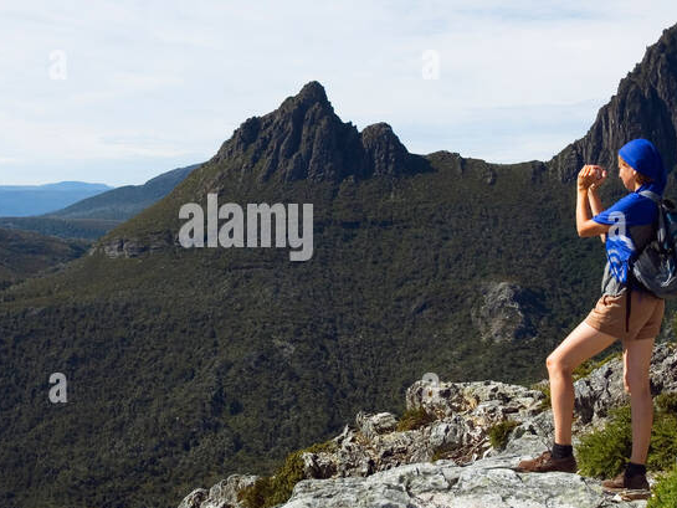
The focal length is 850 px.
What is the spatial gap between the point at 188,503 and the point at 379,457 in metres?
9.69

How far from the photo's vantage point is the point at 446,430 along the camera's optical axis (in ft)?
69.0

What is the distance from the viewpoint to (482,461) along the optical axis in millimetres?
13026

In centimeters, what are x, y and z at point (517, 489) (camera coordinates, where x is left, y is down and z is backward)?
(-206, 279, -1019)

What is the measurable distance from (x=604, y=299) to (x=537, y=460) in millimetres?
2279

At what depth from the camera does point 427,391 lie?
92.4ft

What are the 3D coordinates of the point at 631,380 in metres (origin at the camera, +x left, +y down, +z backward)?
(-2.73, 1.21, -8.34)

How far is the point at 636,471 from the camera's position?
9.34m

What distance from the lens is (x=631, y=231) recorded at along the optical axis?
764 centimetres

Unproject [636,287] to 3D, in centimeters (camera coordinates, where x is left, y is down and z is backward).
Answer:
(-257, 31, -779)

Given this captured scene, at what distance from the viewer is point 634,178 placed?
798cm

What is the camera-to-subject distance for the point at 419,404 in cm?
2790

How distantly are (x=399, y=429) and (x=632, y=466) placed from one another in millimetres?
16424

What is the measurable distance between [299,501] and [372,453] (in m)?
9.70

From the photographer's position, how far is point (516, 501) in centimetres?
980

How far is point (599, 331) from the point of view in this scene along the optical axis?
7969 mm

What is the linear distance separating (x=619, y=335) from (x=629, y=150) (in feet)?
5.49
